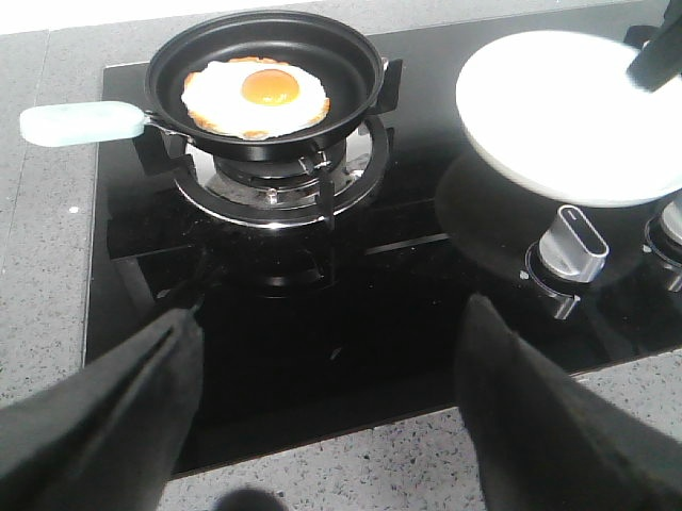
Depth-wise, the fried egg seen at 256,94 exceeds the pale blue handle seen at 80,121 by 8.0 cm.
The spot at 283,334 appears at a camera distance of 32.4 cm.
The estimated depth of the spot at 177,279 from the camera is 35.2 cm.
